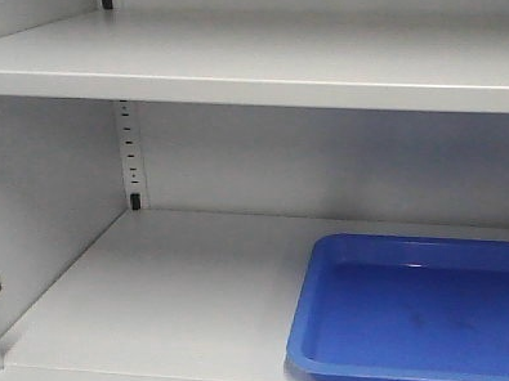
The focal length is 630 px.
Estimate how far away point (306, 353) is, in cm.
58.0
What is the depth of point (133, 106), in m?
0.88
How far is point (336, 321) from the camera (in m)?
0.67
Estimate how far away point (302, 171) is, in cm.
89.7
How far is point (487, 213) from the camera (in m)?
0.89
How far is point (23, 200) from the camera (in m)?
0.67
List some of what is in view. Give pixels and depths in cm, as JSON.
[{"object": "blue plastic tray", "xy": [489, 314], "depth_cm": 67.8}]
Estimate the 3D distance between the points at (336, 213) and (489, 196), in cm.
21.4
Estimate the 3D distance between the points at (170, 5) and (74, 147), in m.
0.22
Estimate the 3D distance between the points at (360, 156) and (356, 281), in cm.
21.5
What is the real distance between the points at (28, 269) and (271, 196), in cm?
34.3
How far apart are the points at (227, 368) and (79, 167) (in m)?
0.35
